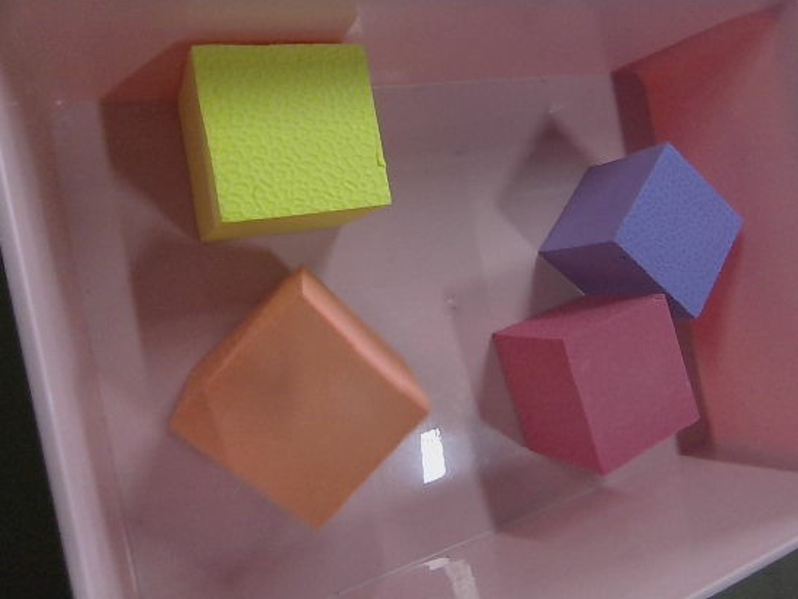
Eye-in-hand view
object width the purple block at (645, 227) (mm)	84
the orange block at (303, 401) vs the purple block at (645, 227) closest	orange block
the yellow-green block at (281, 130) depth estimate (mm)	237
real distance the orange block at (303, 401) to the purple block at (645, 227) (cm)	17
